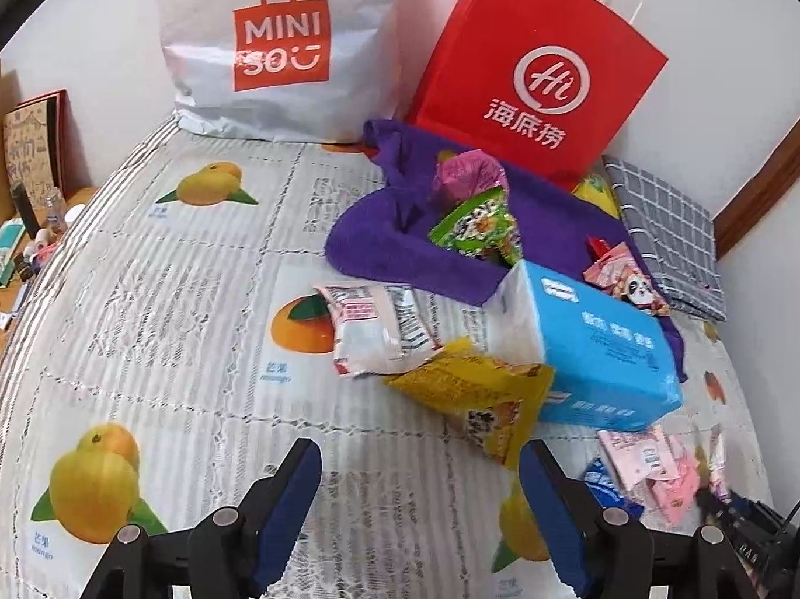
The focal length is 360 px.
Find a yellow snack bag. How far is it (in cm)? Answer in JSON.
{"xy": [479, 397], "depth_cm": 17.6}
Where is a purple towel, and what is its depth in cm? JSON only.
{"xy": [380, 240], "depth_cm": 22.2}
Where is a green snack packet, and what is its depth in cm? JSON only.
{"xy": [479, 228], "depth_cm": 25.6}
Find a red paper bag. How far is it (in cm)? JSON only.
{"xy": [538, 76], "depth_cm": 27.6}
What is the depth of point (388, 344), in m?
0.200
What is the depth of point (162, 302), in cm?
17.6
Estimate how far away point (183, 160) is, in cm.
24.1
